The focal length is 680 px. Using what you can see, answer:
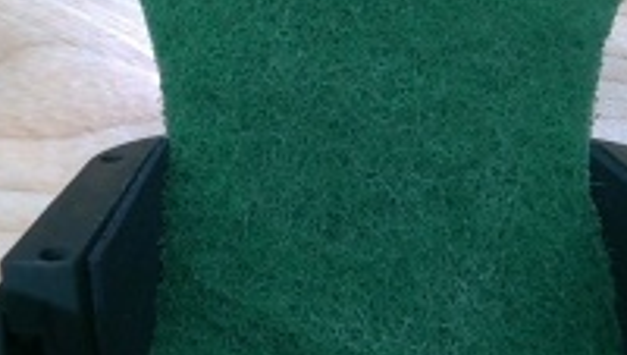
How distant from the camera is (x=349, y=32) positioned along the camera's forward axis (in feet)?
0.308

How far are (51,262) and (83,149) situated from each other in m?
0.087

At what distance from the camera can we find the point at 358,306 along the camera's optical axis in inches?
3.26

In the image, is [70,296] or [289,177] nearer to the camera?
[70,296]

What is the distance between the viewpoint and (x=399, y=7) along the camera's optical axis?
0.311 feet

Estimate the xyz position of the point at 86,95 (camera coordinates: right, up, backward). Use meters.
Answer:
(-0.051, 0.018, -0.154)

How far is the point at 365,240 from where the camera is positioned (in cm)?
8.5

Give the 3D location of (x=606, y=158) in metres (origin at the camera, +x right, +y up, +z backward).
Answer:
(0.039, 0.003, -0.090)

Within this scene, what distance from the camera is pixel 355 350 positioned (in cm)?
8.1

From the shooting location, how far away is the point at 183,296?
0.088 meters

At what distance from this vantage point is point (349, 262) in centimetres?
8.5

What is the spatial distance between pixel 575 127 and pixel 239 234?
4.7 centimetres

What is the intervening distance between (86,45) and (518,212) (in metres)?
0.112

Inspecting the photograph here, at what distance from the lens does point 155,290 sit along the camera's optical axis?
8.8cm

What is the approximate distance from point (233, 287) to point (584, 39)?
59mm

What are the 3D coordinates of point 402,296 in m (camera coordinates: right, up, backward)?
(0.011, -0.014, -0.083)

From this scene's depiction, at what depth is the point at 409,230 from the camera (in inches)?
3.36

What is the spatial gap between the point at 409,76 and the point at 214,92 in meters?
0.027
